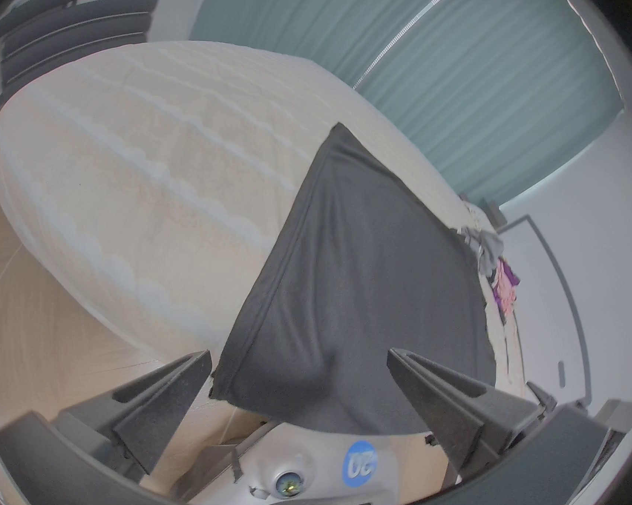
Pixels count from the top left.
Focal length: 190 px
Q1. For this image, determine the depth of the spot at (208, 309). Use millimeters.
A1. around 107 mm

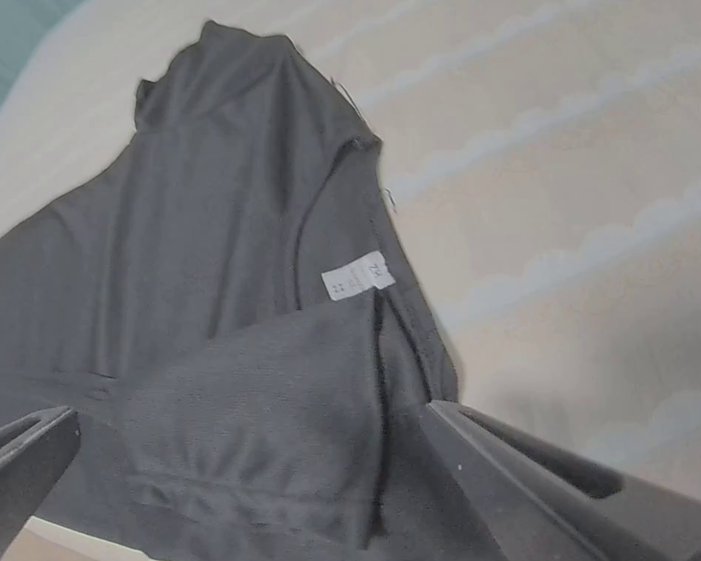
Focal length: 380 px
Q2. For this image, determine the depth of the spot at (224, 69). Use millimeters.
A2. around 302 mm

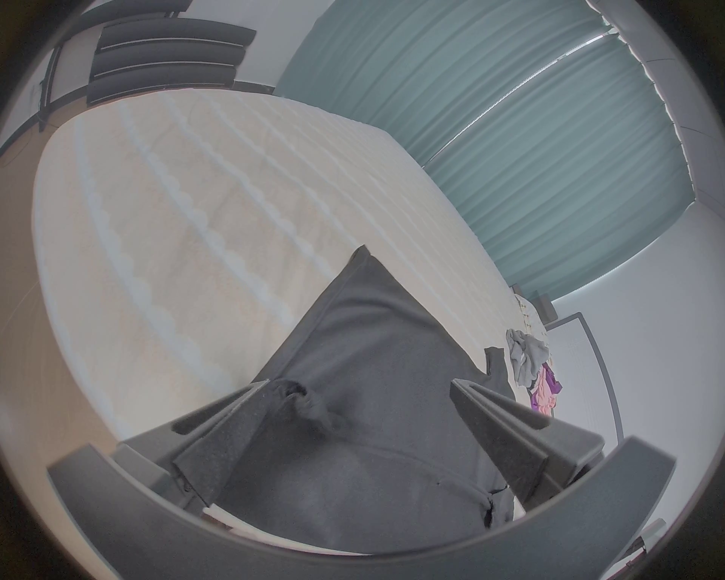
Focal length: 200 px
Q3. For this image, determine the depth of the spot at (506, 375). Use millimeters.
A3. around 448 mm

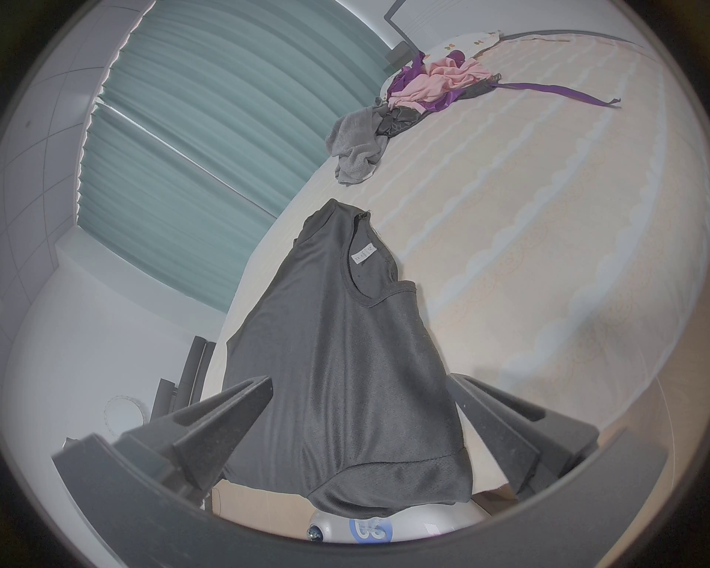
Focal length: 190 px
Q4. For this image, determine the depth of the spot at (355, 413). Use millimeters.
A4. around 137 mm

